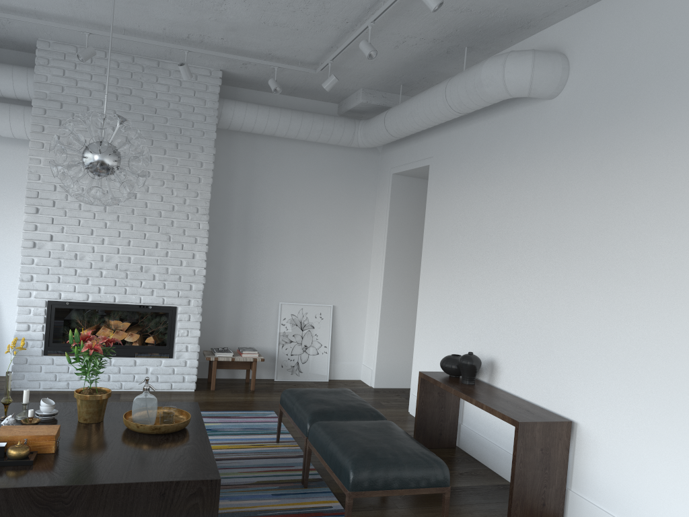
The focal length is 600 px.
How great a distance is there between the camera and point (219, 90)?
5.93 metres

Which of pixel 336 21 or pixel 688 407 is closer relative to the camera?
pixel 688 407

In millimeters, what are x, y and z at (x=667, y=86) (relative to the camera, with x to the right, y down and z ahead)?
(1727, -918, 3188)

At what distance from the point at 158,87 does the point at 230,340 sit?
2769 millimetres

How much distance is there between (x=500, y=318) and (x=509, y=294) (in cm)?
21

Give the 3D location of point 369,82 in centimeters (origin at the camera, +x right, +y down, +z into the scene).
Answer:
(25, -176, 595)

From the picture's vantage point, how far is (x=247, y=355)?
625 centimetres

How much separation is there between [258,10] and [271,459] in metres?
3.24

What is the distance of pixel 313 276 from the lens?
6933mm

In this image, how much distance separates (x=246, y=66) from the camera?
5.78 m

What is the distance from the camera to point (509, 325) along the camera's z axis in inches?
173

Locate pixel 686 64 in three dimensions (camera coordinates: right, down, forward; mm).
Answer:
(1767, -999, 3082)

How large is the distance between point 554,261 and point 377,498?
1.91 meters

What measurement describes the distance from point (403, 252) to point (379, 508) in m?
3.63

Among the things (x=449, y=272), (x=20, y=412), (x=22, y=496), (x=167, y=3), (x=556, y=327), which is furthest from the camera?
(x=449, y=272)

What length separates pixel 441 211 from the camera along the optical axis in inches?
218

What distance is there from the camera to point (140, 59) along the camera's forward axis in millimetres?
5687

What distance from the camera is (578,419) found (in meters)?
3.64

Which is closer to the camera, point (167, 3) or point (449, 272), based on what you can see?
point (167, 3)

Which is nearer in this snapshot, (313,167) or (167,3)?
(167,3)

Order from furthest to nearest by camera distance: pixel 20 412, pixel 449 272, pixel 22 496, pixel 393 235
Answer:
1. pixel 393 235
2. pixel 449 272
3. pixel 20 412
4. pixel 22 496

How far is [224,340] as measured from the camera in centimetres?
664

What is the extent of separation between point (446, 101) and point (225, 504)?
329 cm
